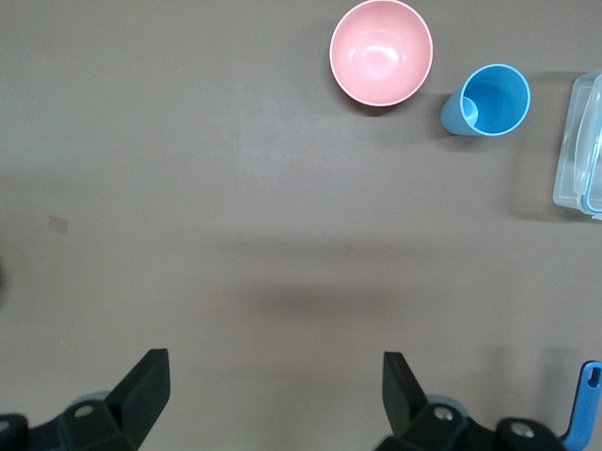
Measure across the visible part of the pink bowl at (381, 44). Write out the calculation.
Actual span ~ 13.5 cm
Edge pixels: (330, 53), (432, 53)
Span in the image = 432 - 330 = 102 px
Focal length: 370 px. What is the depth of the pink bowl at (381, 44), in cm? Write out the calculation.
Depth = focal length * actual span / span in the image = 370 * 13.5 / 102 = 49.0 cm
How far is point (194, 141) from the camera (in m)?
0.549
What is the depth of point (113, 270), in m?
0.577
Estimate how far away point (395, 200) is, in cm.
55.6
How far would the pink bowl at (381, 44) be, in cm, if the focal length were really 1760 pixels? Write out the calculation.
Depth = focal length * actual span / span in the image = 1760 * 13.5 / 102 = 232.9 cm
